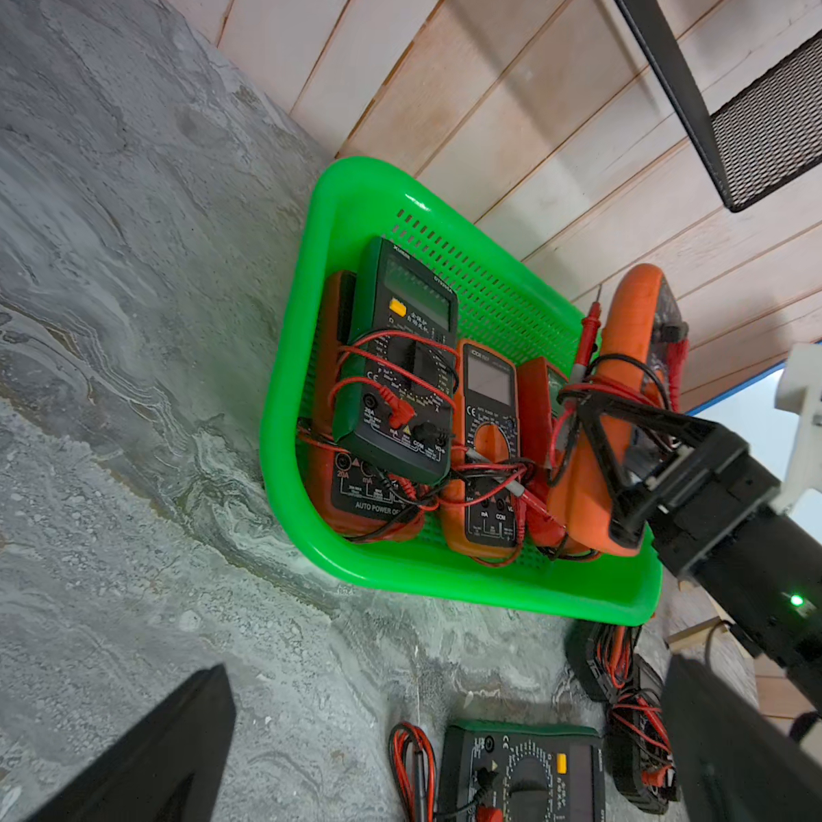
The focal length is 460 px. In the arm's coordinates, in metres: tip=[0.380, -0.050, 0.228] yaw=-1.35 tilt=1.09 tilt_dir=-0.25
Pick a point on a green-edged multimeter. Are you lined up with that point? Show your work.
Green-edged multimeter: at (406, 298)
Where the gripper would land if it went straight down: (178, 666)
Gap right in the image ≈ 0.080 m
Gap up in the image ≈ 0.223 m
Image right, in the arm's axes = (cos(yaw), sin(yaw)) = (cos(-1.35), sin(-1.35)) = (0.219, -0.976)
Image up, in the arm's axes = (-sin(yaw), cos(yaw)) = (0.976, 0.219)
Move = gap right × image right + gap up × image up = 0.080 × (0.219, -0.976) + 0.223 × (0.976, 0.219) = (0.235, -0.029) m
Goal = tip + move = (0.380, -0.050) + (0.235, -0.029) = (0.615, -0.079) m
Length of the move = √(0.235² + (-0.029)²) = 0.237 m
Lined up (within 0.02 m)? 0.237 ≥ 0.02, so no
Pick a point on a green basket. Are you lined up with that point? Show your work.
Green basket: at (370, 201)
Where the gripper would land if it went straight down: (178, 666)
Gap right in the image ≈ 0.038 m
Gap up in the image ≈ 0.273 m
Image right, in the arm's axes = (cos(yaw), sin(yaw)) = (cos(-1.35), sin(-1.35)) = (0.219, -0.976)
Image up, in the arm's axes = (-sin(yaw), cos(yaw)) = (0.976, 0.219)
Move = gap right × image right + gap up × image up = 0.038 × (0.219, -0.976) + 0.273 × (0.976, 0.219) = (0.275, 0.023) m
Goal = tip + move = (0.380, -0.050) + (0.275, 0.023) = (0.655, -0.027) m
Length of the move = √(0.275² + 0.023²) = 0.276 m
Lined up (within 0.02 m)? 0.276 ≥ 0.02, so no
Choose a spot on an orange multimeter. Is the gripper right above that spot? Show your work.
Orange multimeter: at (351, 492)
Where the gripper would land if it went straight down: (178, 666)
Gap right in the image ≈ 0.069 m
Gap up in the image ≈ 0.093 m
Image right, in the arm's axes = (cos(yaw), sin(yaw)) = (cos(-1.35), sin(-1.35)) = (0.219, -0.976)
Image up, in the arm's axes = (-sin(yaw), cos(yaw)) = (0.976, 0.219)
Move = gap right × image right + gap up × image up = 0.069 × (0.219, -0.976) + 0.093 × (0.976, 0.219) = (0.106, -0.047) m
Goal = tip + move = (0.380, -0.050) + (0.106, -0.047) = (0.486, -0.097) m
Length of the move = √(0.106² + (-0.047)²) = 0.116 m
Lined up (within 0.02 m)? 0.116 ≥ 0.02, so no
